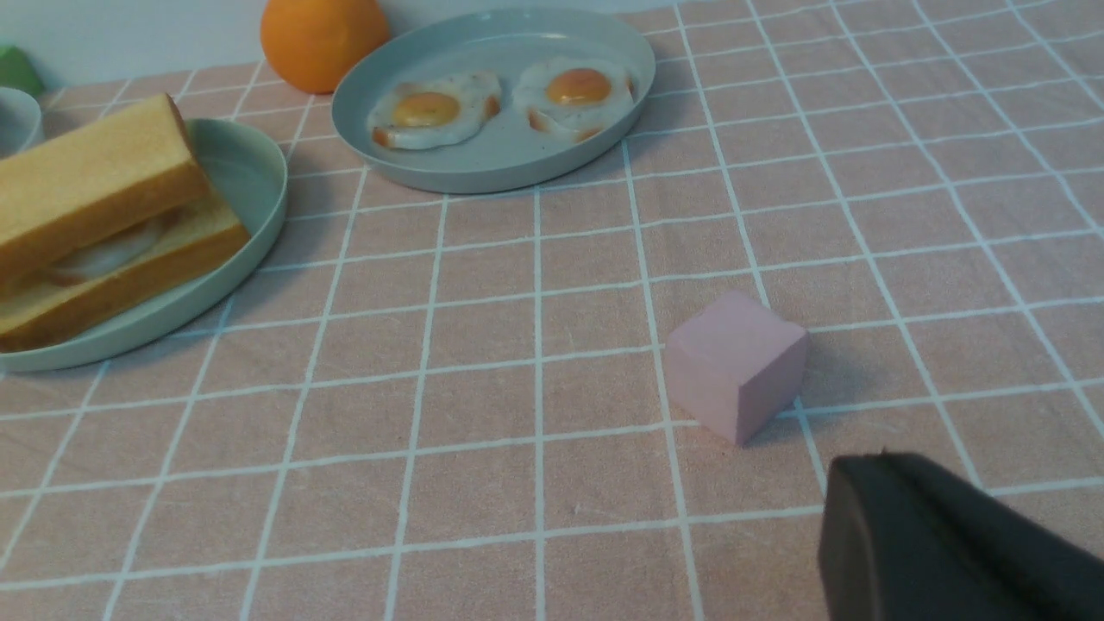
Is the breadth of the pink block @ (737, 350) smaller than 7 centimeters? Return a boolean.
True
